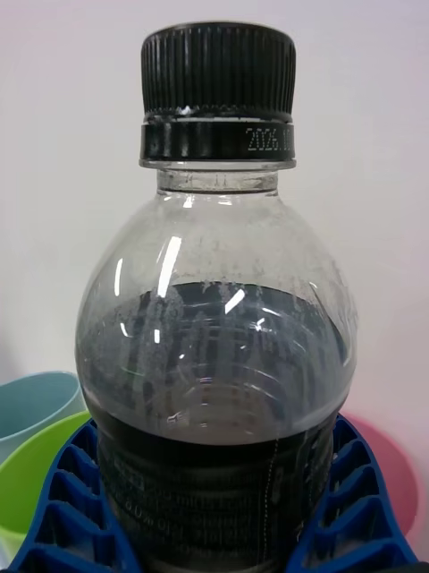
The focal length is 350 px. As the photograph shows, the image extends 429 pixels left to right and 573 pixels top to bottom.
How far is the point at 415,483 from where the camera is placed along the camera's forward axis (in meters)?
0.25

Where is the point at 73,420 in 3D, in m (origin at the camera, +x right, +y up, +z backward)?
(-0.157, -0.150, -0.400)

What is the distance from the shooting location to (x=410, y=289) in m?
0.29

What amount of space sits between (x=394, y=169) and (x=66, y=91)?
43.5cm

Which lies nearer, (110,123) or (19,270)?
(110,123)

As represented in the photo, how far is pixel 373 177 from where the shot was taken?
0.934 ft

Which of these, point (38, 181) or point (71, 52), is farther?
point (38, 181)

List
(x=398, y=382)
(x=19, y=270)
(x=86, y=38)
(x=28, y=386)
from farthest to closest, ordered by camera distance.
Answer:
(x=19, y=270)
(x=28, y=386)
(x=86, y=38)
(x=398, y=382)

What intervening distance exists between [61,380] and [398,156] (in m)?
0.50

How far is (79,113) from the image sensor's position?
0.48 meters

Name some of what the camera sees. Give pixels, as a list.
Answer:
- bottle (217, 358)

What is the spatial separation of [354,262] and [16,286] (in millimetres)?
698

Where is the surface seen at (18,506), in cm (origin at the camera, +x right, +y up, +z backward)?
(-17.6, -19.8, -31.6)

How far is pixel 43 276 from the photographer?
2.182ft

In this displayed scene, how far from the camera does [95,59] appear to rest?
0.43 metres

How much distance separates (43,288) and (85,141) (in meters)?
0.32

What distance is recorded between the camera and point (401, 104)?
10.25 inches

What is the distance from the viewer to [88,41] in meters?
0.43
